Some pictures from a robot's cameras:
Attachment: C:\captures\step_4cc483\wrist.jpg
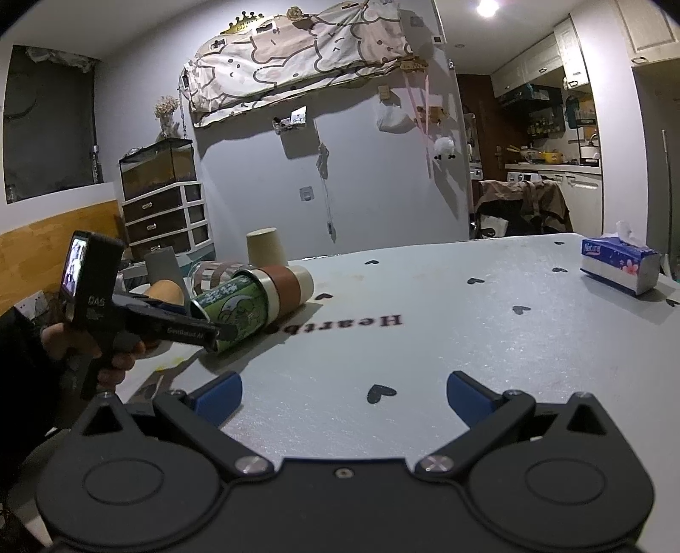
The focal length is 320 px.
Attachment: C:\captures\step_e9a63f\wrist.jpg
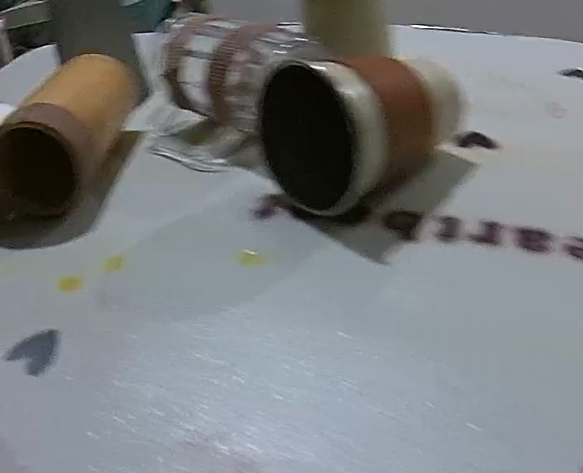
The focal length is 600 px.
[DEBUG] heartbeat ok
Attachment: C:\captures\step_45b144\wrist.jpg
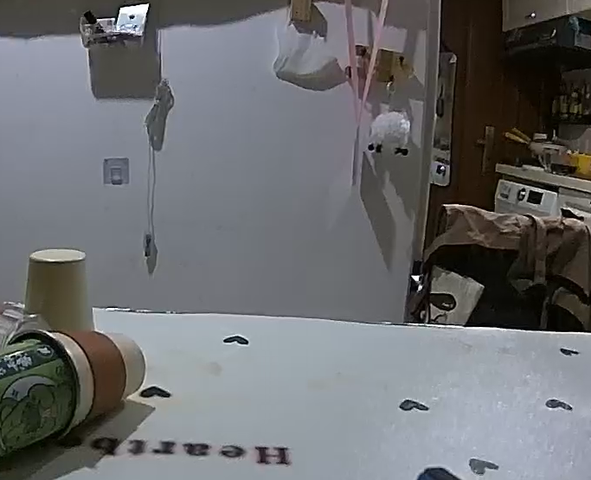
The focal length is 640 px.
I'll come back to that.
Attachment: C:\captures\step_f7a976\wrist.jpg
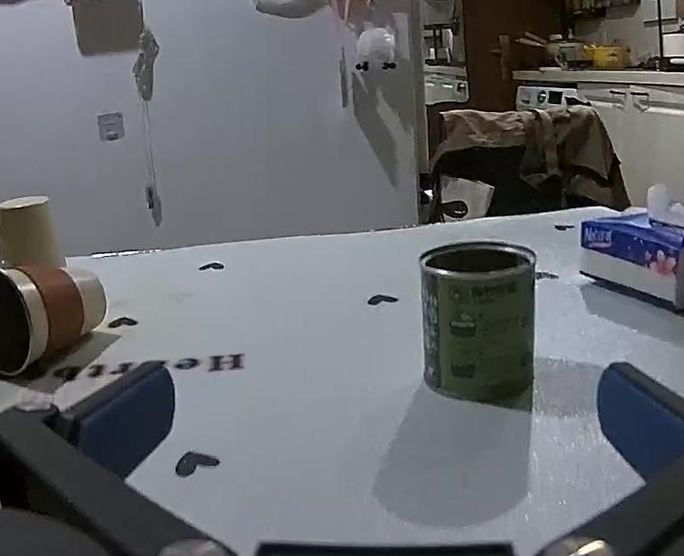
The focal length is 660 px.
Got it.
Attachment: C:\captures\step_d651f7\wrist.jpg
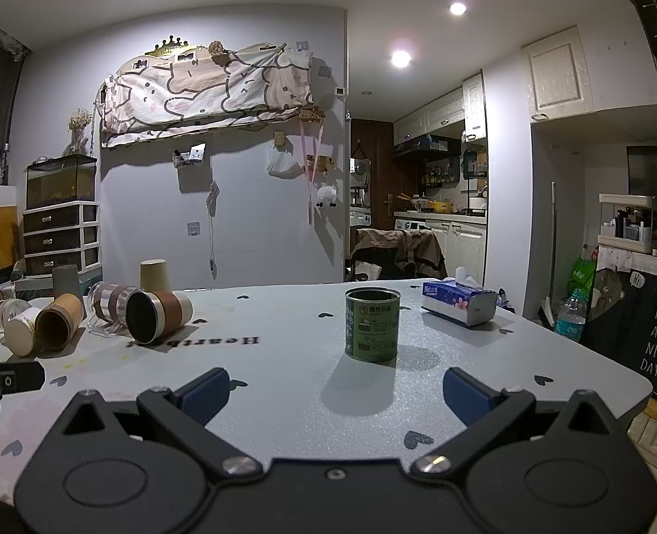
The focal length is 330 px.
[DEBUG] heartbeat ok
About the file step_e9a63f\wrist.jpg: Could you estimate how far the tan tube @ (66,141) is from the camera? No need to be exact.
34 cm.
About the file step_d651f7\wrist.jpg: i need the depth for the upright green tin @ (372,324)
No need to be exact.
42 cm.
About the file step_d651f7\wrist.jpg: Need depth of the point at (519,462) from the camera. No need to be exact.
5 cm.
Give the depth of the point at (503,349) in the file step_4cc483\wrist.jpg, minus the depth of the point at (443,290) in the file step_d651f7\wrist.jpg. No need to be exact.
-29 cm.
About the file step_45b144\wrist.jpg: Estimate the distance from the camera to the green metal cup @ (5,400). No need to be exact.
39 cm.
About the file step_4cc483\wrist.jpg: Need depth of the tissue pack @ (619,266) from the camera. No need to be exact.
33 cm.
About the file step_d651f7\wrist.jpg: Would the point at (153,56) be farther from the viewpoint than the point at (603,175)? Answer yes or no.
No.
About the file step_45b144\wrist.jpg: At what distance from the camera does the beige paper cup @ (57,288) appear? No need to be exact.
58 cm.
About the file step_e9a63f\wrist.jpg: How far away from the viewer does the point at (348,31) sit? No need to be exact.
42 cm.
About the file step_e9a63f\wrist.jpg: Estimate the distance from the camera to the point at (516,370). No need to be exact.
23 cm.
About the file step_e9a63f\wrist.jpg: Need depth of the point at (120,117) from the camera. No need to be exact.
42 cm.
